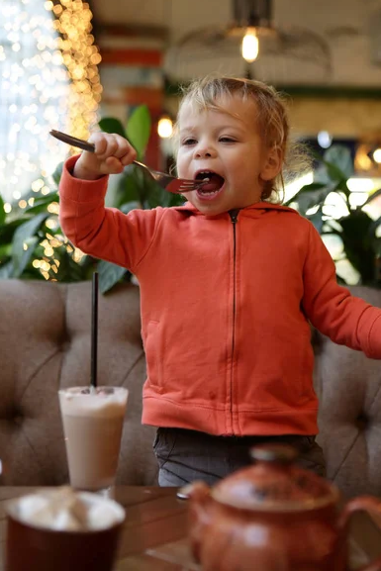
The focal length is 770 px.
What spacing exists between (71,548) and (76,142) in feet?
2.25

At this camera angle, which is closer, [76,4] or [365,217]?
[365,217]

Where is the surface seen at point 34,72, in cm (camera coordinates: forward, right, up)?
(419, -85, 115)

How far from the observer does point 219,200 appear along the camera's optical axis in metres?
1.57

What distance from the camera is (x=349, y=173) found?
247 cm

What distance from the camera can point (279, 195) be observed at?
1872 mm

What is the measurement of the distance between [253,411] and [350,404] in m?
0.58

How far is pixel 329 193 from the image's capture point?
2.21 metres

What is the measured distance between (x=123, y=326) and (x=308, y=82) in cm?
1062

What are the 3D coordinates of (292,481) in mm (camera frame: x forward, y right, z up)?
(719, 94, -182)

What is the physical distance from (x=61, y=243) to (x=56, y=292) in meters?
0.26

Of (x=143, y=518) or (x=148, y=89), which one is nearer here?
(x=143, y=518)

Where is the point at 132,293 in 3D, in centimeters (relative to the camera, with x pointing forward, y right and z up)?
(205, -15, -2)

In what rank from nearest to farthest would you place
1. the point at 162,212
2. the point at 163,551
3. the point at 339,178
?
the point at 163,551 < the point at 162,212 < the point at 339,178

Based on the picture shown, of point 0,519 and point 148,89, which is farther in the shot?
point 148,89

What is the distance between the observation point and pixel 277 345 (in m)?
1.52

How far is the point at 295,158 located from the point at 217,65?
851 cm

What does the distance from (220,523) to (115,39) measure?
9.21 m

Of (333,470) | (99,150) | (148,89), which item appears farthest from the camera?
(148,89)

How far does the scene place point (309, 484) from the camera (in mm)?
727

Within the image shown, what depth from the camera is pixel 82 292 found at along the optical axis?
2.07 meters

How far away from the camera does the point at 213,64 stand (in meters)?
9.96

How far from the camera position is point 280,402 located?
1514 millimetres
